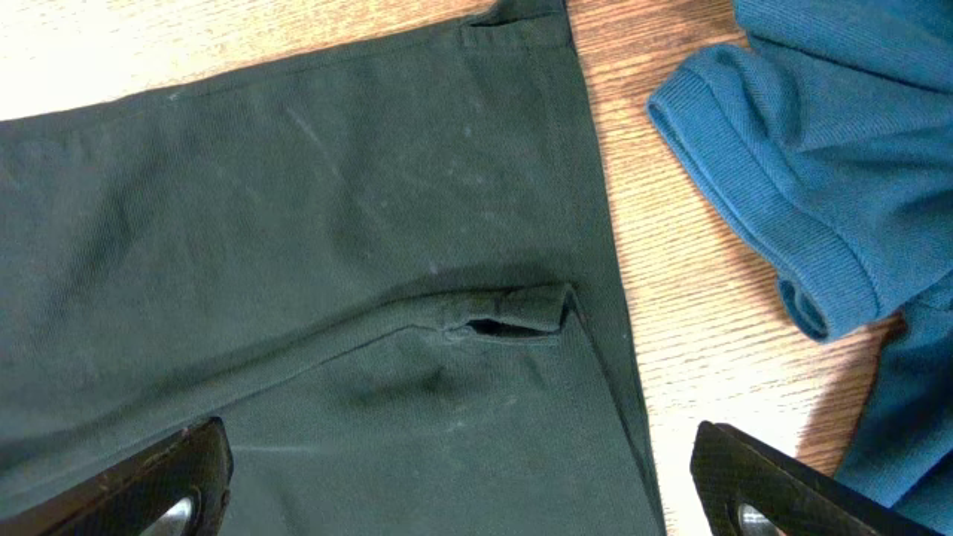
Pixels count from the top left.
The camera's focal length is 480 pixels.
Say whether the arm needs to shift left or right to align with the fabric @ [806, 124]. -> right
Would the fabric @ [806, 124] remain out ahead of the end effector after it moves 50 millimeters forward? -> Yep
